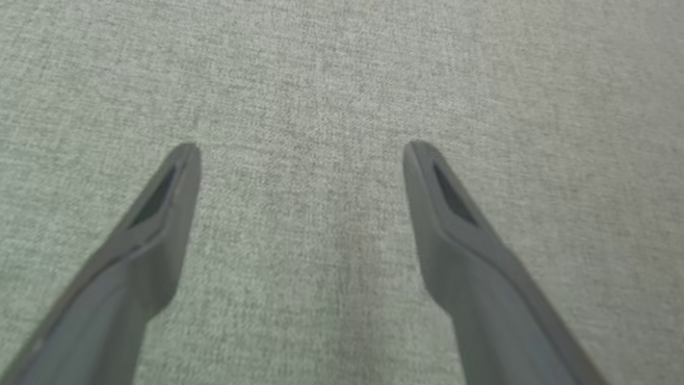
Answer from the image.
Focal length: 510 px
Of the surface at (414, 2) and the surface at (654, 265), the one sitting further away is the surface at (414, 2).
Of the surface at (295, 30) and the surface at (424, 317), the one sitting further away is the surface at (295, 30).
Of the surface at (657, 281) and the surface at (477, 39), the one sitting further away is the surface at (477, 39).
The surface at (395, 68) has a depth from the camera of 17.4 cm.
